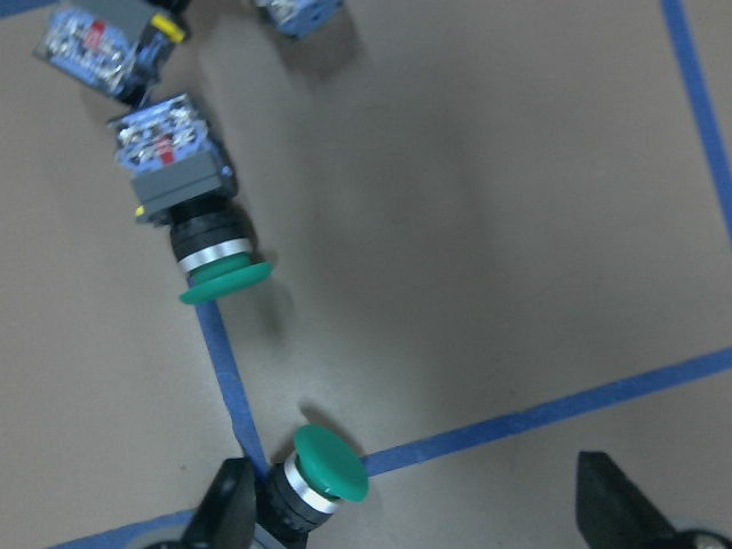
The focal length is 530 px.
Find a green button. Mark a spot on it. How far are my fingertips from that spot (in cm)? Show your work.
Where the fingertips would meet: pixel (410, 466), depth: about 16.0 cm
Green button: pixel (332, 468), depth: about 20.6 cm
Forward = object depth - fingertip depth = 20.6 - 16.0 = 4.6 cm
Right of the fingertips: about -2.7 cm
Down from the fingertips: about 1.7 cm
Total distance = sqrt(forward^2 + right^2 + down^2) = sqrt(4.6^2 + (-2.7)^2 + 1.7^2) = 5.6 cm
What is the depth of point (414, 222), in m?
0.235
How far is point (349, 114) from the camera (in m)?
0.232
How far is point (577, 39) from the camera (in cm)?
23.5
